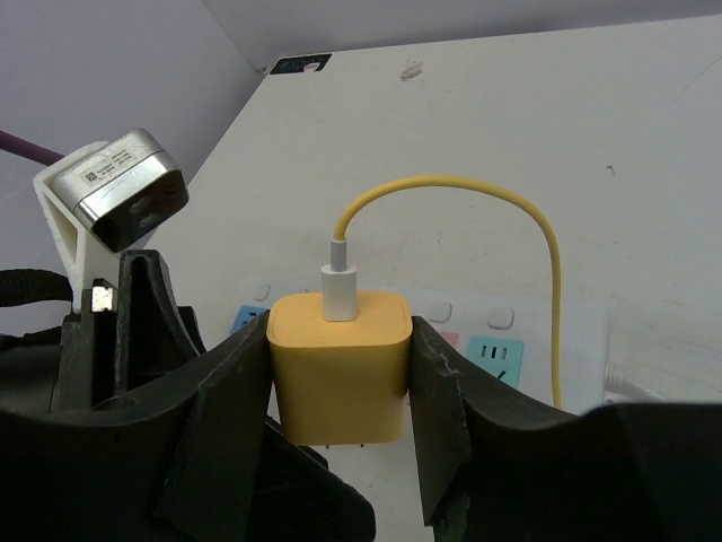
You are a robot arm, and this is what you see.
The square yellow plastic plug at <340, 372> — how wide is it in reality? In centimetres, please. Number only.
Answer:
3.9
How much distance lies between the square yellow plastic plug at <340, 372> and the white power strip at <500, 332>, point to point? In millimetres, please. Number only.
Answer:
180
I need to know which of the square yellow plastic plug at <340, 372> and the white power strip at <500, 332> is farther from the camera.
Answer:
white power strip
